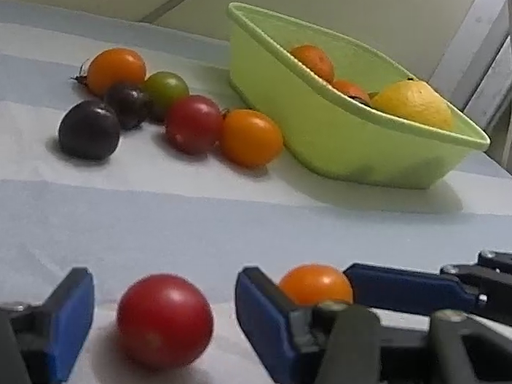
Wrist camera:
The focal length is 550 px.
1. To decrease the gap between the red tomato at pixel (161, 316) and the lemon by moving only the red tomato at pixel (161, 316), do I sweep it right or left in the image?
right
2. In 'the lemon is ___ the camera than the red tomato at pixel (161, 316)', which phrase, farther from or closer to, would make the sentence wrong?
closer to
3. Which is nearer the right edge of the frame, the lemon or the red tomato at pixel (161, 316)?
the lemon
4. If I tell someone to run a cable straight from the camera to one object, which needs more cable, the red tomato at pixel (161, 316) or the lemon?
the lemon
